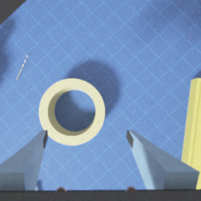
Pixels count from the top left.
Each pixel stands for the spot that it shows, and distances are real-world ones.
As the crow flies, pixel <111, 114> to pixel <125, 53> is 114 millimetres.
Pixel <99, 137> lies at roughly 330 millimetres from the camera.
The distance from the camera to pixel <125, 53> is 335 millimetres.
